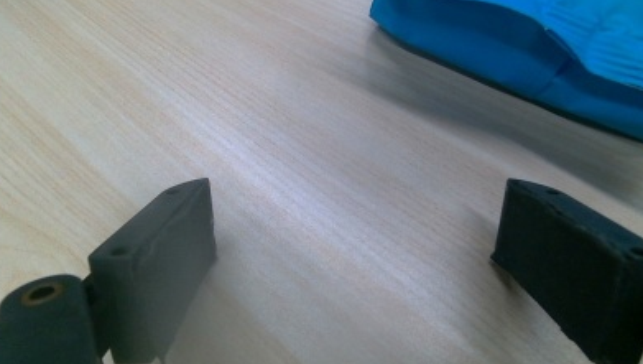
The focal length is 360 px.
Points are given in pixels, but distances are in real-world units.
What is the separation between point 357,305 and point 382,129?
59 mm

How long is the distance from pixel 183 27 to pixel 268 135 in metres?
0.069

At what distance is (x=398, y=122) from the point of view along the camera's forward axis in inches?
4.86

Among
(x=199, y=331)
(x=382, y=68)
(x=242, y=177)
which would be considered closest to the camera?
(x=199, y=331)

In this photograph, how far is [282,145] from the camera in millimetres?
120

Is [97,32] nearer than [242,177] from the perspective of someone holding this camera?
No

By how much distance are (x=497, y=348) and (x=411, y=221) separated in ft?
0.127

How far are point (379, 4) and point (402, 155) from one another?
0.191 ft

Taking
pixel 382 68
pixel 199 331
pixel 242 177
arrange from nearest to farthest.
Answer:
1. pixel 199 331
2. pixel 242 177
3. pixel 382 68

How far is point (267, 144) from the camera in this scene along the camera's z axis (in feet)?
0.393

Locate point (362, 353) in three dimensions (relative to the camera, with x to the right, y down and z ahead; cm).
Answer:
(1.0, 4.3, 9.0)

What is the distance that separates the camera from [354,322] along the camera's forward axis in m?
0.093

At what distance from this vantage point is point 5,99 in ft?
0.427

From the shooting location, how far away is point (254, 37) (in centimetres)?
14.5

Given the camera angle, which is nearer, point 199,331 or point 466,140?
point 199,331

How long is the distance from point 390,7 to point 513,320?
0.106 meters

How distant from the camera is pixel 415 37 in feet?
0.416

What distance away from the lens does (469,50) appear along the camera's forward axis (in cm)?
11.8

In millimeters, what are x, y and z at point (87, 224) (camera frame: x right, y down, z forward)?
(-70, 13, 107)

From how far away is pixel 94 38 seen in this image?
0.477ft

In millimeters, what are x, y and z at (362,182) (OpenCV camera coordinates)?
(13, 0, 113)

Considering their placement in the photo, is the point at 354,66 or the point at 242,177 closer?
the point at 242,177

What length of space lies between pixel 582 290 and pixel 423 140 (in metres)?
0.065
